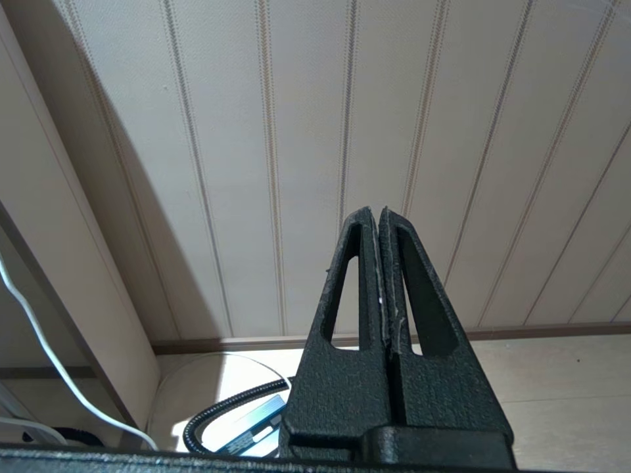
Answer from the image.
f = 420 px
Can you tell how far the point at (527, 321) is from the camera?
Measured from the camera, the point at (527, 321) is 115.0 centimeters away.

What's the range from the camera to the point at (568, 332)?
Relative to the camera, the point at (568, 332) sits at a depth of 117.0 centimeters.

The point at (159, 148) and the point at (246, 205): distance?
The segment joining the point at (159, 148) and the point at (246, 205) has a length of 19.1 centimeters.

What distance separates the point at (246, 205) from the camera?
The depth at the point at (246, 205) is 86.4 centimeters.

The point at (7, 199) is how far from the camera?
The point at (7, 199) sits 56.9 centimeters from the camera.

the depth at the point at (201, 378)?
The estimated depth of the point at (201, 378) from the camera is 111.2 centimeters.

